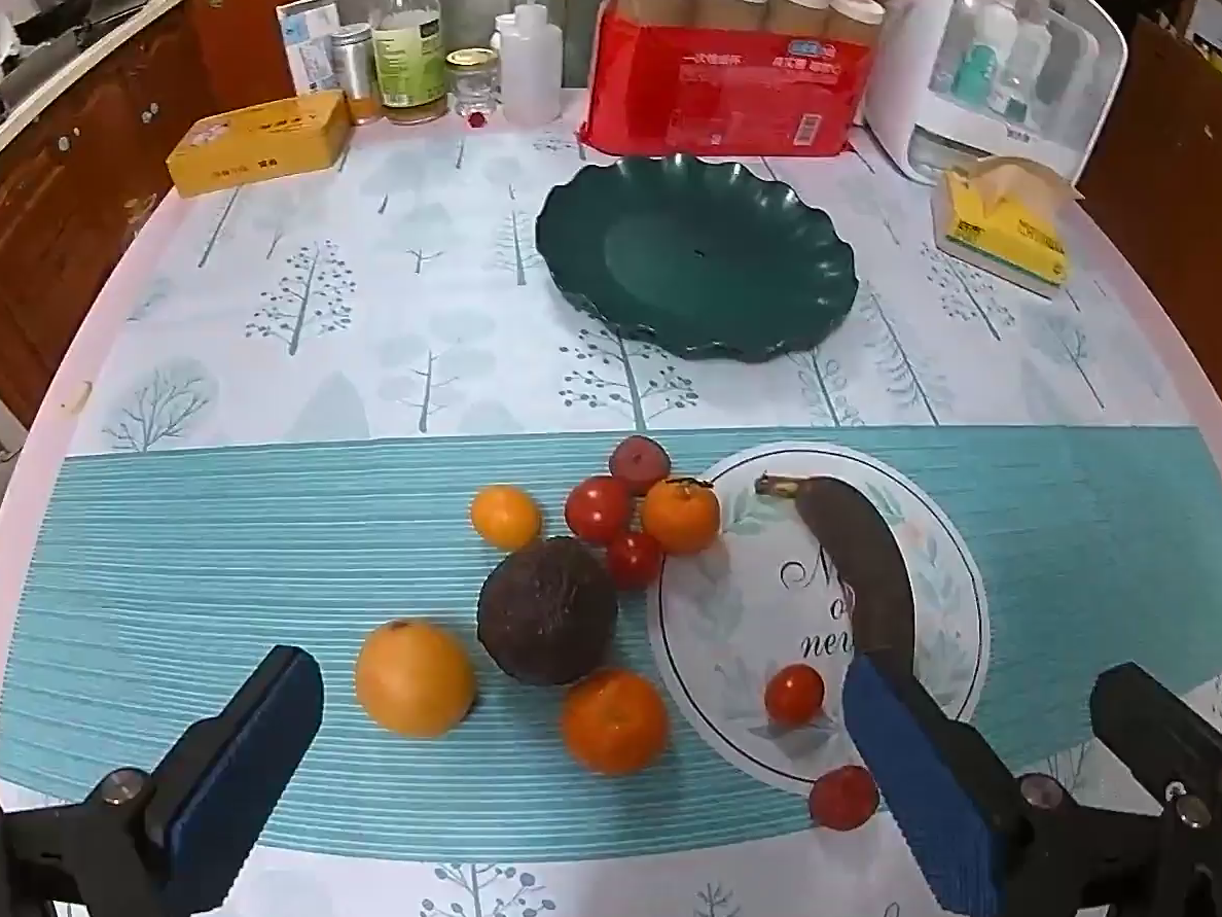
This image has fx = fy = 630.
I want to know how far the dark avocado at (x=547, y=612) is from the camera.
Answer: Roughly 9.8 in from the viewpoint.
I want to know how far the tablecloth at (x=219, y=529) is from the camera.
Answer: Roughly 12.6 in from the viewpoint.
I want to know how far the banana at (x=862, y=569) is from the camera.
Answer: Roughly 11.5 in from the viewpoint.
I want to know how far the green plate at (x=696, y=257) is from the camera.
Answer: Roughly 17.6 in from the viewpoint.
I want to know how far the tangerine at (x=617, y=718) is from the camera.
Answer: Roughly 9.5 in from the viewpoint.
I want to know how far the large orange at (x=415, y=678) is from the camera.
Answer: Roughly 9.4 in from the viewpoint.
